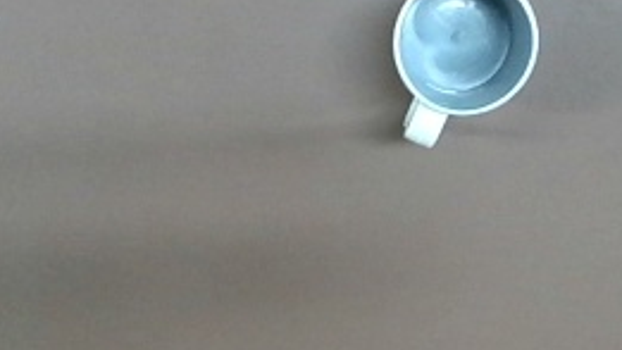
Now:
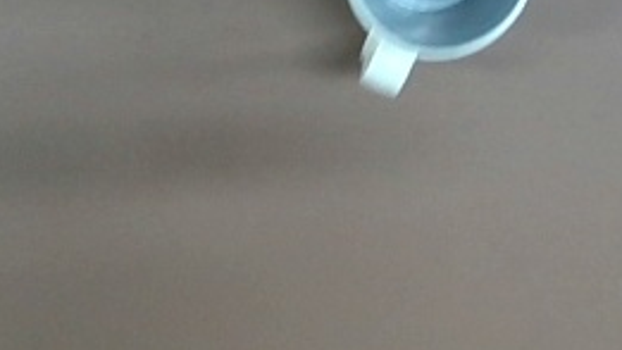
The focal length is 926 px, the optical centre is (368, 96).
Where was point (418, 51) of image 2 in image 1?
[449, 111]
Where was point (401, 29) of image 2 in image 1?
[437, 99]
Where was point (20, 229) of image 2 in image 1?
[120, 270]
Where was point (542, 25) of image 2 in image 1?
[548, 103]
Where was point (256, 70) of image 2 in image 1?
[318, 138]
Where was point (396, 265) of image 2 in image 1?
[430, 305]
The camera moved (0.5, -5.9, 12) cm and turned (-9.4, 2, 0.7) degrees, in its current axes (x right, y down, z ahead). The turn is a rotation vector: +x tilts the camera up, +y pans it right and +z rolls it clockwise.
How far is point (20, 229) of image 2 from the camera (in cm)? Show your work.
Same point in image 1: (120, 270)
Lens distortion: small
Without the rotation = (120, 270) rotated by (9.4, -2, -0.7) degrees = (91, 120)
Parallax in y = 120 - 229 = -109 px
Pixels from centre = 120 - 96 = 24 px
Depth = (focal length * move down - pixels from centre * move ahead) / parallax = (926 * (-5.9) - 24 * 12) / (-109) = (-5463.4 - 288) / (-109) = -5751.4 / (-109) = 52.8 cm
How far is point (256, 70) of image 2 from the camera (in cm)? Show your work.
Same point in image 1: (318, 138)
Lens distortion: small
Without the rotation = (318, 138) rotated by (9.4, -2, -0.7) degrees = (285, -14)
Parallax in y = -14 - 70 = -84 px
Pixels from centre = -14 - 96 = -110 px
Depth = (focal length * move down - pixels from centre * move ahead) / parallax = (926 * (-5.9) - (-110) * 12) / (-84) = (-5463.4 - (-1320)) / (-84) = -4143.4 / (-84) = 49.3 cm
